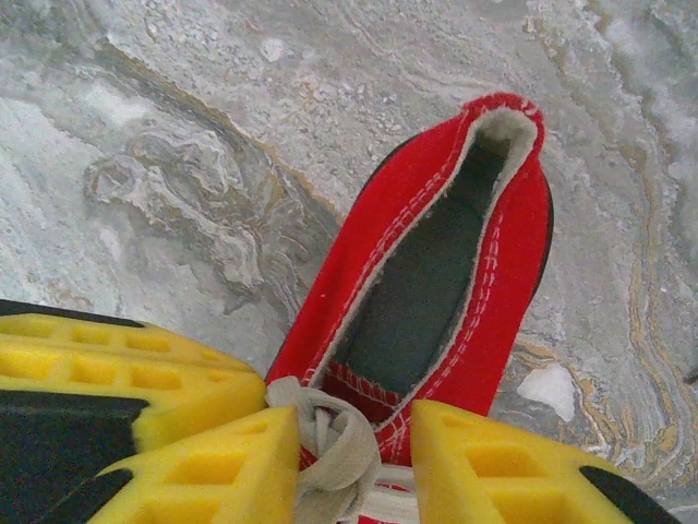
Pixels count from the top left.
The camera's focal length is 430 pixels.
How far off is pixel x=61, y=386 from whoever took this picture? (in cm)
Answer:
7.6 cm
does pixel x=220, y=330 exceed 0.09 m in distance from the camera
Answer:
Yes
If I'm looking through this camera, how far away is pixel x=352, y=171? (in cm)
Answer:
17.6 cm
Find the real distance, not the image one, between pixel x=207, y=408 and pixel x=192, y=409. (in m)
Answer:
0.004 m
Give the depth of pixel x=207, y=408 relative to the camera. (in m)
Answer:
0.087 m
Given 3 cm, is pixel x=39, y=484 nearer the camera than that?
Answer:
No
